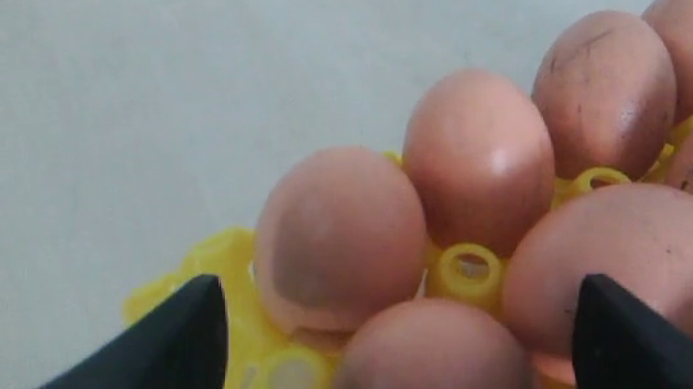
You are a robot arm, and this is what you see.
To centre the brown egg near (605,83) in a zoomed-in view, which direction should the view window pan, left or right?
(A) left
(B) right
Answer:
(B)
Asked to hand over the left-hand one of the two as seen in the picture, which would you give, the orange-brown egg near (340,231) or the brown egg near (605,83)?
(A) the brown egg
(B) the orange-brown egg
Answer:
(B)
